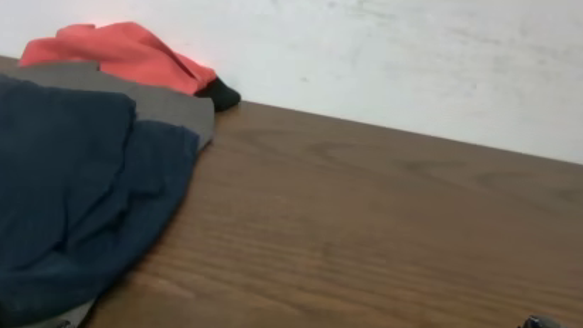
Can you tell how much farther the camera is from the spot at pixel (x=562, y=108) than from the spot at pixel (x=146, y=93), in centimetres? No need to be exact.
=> approximately 12 cm
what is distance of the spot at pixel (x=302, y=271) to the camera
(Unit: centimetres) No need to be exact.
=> approximately 36 cm
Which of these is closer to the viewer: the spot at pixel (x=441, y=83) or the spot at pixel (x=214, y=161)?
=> the spot at pixel (x=214, y=161)
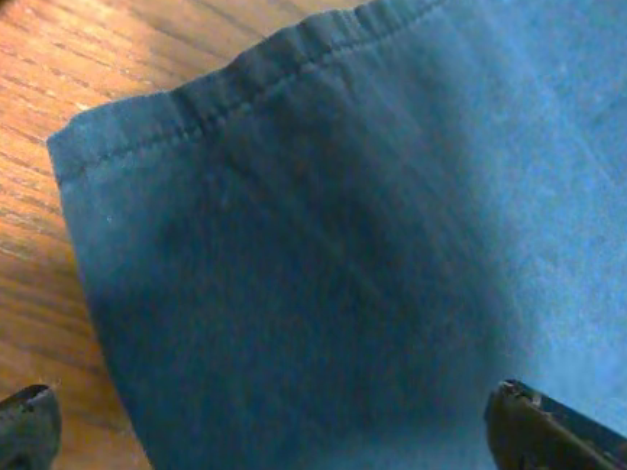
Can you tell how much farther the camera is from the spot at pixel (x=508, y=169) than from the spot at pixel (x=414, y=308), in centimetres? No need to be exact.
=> approximately 2 cm
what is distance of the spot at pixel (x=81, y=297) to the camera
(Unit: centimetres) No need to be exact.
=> approximately 11 cm
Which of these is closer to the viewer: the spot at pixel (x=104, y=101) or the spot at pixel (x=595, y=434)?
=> the spot at pixel (x=595, y=434)
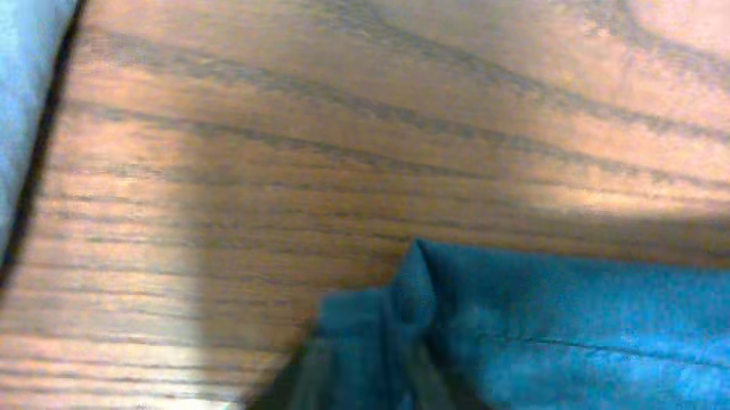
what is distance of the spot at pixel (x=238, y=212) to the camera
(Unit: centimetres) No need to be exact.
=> approximately 10 cm
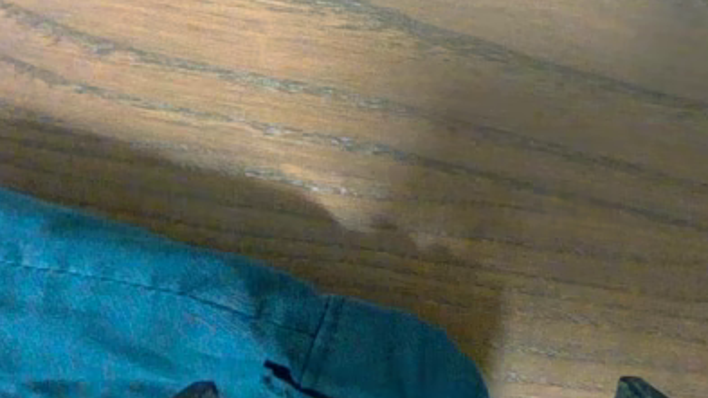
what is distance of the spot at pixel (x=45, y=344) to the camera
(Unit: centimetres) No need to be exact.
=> approximately 14 cm
